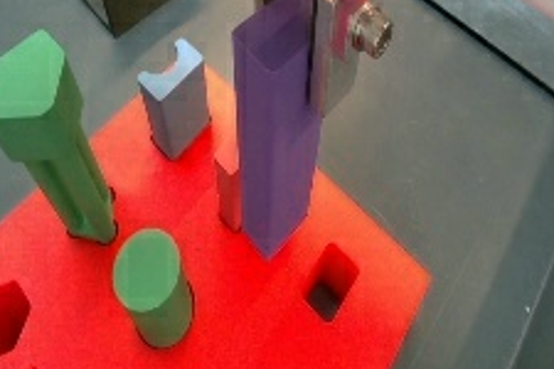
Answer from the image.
real length of the purple post at (277, 126) in inches? Reply in plain English.
Answer: 4.1 inches, roughly.
i need the depth for the purple post at (277, 126)
I need it in inches. Reply in plain English.
Answer: Maybe 5.6 inches.
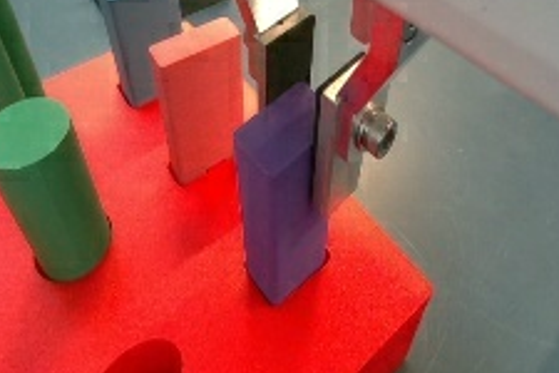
i need the depth for the purple post at (284, 234)
I need it in inches. Reply in plain English.
Answer: Maybe 5.6 inches.
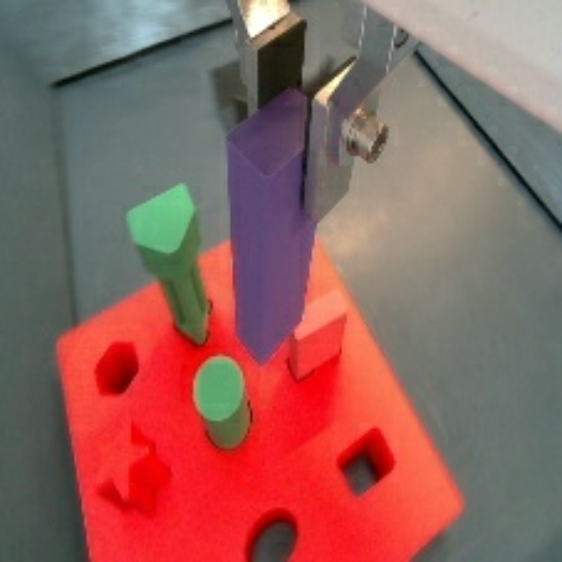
i need the depth for the purple post at (271, 233)
I need it in inches. Reply in plain English.
Answer: Maybe 5.6 inches.
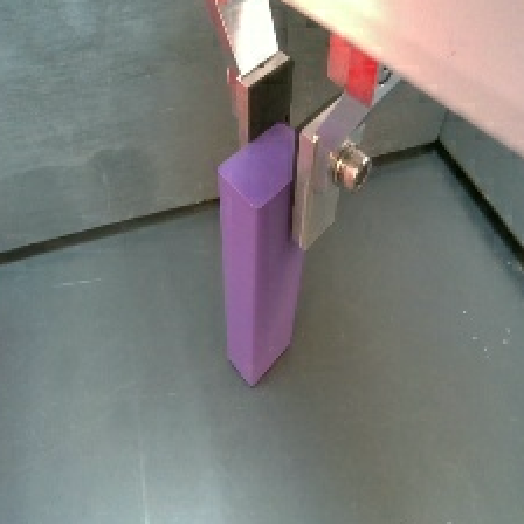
i need the depth for the purple post at (260, 263)
I need it in inches. Reply in plain English.
Answer: Maybe 5.7 inches.
